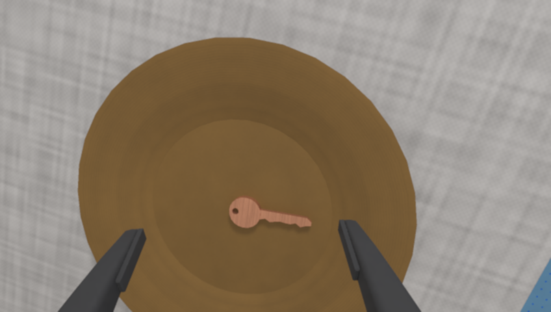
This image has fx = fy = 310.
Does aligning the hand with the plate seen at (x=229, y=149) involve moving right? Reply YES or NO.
NO
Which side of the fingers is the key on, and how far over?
0.4 cm right, roughly.
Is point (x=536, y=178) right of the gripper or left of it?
Right, judging by the image.
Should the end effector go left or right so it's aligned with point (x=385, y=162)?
Looks like right.
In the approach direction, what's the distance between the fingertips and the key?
Something like 4.9 cm.
